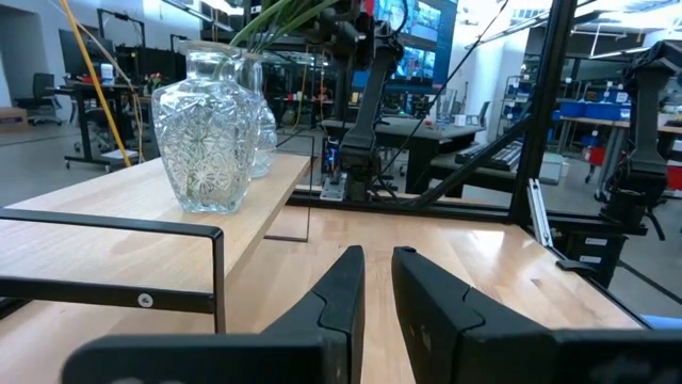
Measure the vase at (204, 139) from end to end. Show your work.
Real size ≈ 13.0 cm
Endpoints: (202, 212), (208, 41)
Apparent size = sqrt((208 - 202)^2 + (212 - 41)^2) = 171 px
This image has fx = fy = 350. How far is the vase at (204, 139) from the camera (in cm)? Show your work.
Depth = focal length * real size / apparent size = 350 * 13.0 / 171 = 26.6 cm
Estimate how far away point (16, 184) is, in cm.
297.7
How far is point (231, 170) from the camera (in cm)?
26.3
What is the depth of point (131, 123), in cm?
437.9
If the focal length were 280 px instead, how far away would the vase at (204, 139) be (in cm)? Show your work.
Depth = focal length * real size / apparent size = 280 * 13.0 / 171 = 21.3 cm
